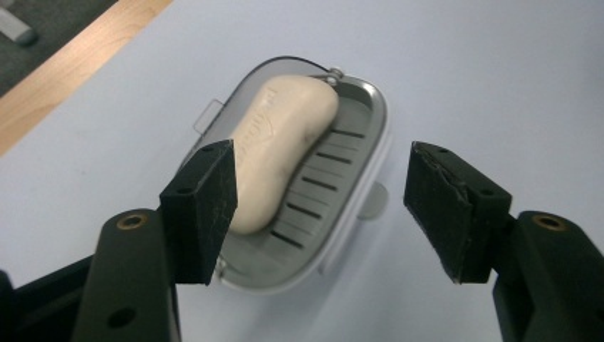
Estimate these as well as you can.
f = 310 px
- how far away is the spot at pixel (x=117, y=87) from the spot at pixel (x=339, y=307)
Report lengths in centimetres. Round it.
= 22
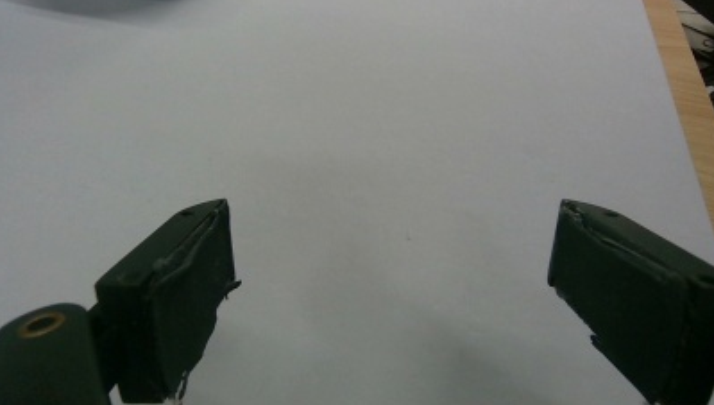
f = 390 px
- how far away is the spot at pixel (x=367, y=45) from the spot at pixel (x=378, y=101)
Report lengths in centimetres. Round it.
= 5
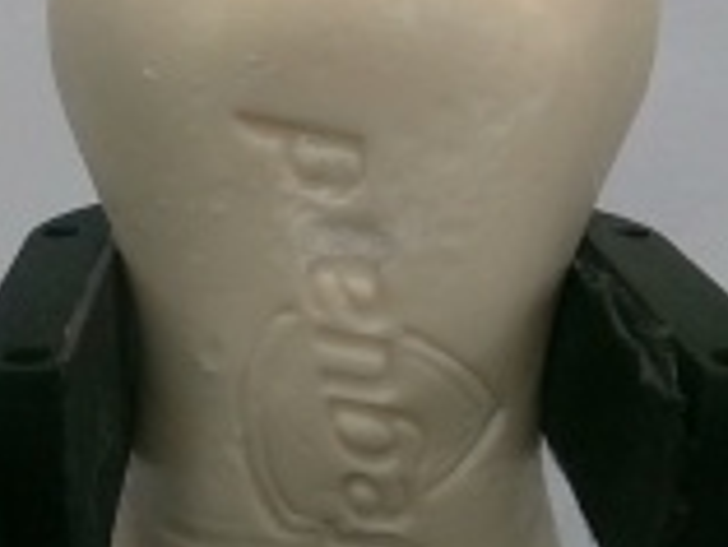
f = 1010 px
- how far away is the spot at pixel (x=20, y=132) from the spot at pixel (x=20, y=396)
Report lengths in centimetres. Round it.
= 16
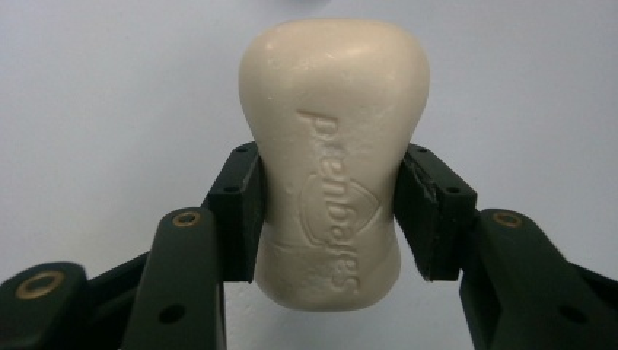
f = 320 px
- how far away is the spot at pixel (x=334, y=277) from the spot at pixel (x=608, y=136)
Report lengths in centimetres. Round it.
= 23
